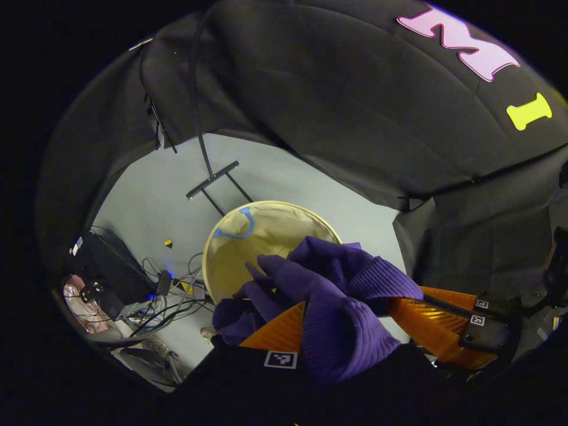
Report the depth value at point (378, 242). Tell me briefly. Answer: Approximately 0.969 m.
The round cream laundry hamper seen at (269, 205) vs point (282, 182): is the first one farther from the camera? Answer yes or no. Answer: no
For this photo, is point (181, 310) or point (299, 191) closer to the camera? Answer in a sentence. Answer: Point (181, 310) is nearer the lens.
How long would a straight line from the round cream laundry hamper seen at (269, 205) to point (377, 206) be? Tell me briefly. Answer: Roughly 0.817 m in a straight line.
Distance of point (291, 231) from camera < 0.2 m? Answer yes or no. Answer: no
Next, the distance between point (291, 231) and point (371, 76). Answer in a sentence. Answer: I'd say 0.601 m.
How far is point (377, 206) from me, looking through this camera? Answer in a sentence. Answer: It's roughly 1.035 m from the lens.
